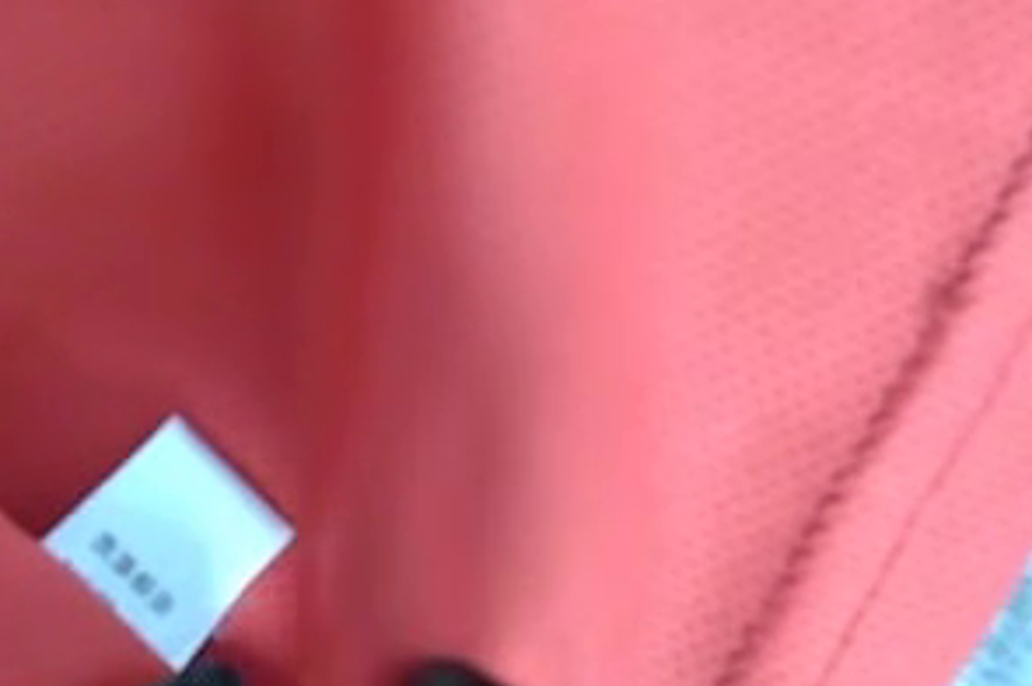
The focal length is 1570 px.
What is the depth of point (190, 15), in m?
0.121
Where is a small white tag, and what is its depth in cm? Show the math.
Position in the image: (173, 537)
Edge pixels: (113, 604), (239, 477)
Apparent span = √((239 − 113)² + (604 − 477)²) = 179 px
Physical span ≈ 1.4 cm
Depth = focal length × physical span ÷ apparent span = 1570 × 1.4 ÷ 179 = 12.3 cm
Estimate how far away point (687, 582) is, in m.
0.130
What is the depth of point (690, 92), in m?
0.121
